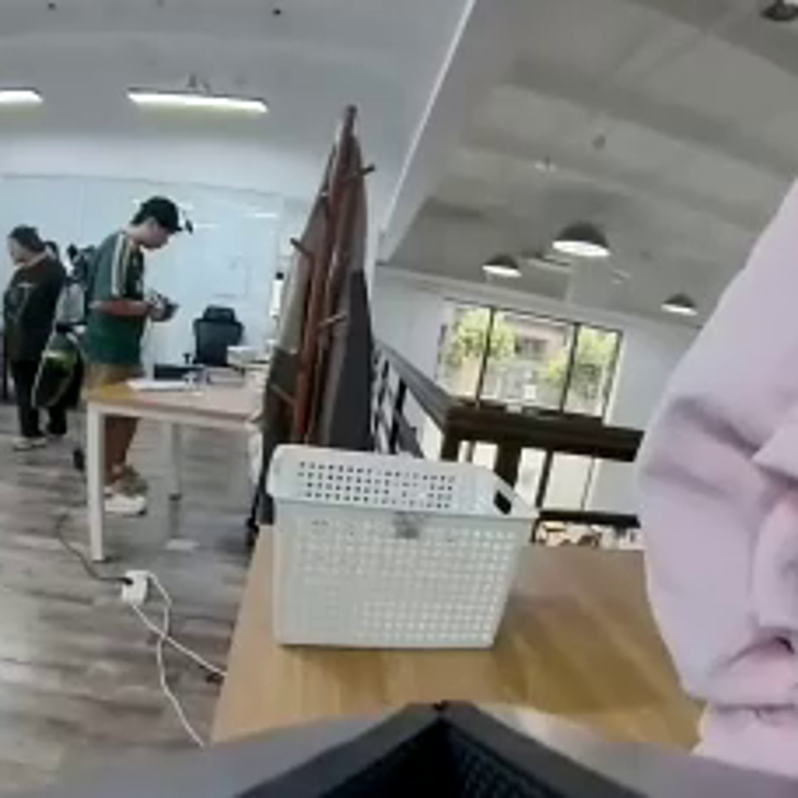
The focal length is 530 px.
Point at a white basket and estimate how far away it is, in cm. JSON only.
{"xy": [393, 551], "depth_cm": 63.1}
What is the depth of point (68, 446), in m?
3.39
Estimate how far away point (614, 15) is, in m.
2.99
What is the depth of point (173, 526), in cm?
252.5
